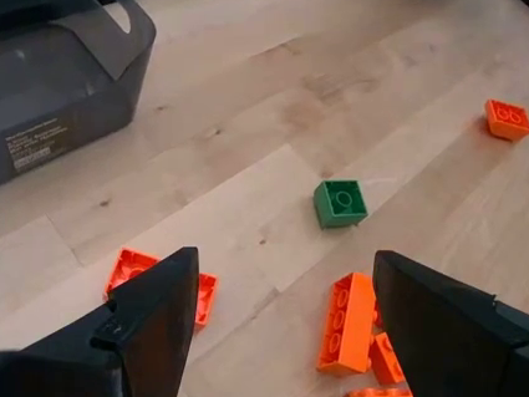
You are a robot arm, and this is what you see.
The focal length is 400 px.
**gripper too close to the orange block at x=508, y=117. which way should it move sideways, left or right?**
left

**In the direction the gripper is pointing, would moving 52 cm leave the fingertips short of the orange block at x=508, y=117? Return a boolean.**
false

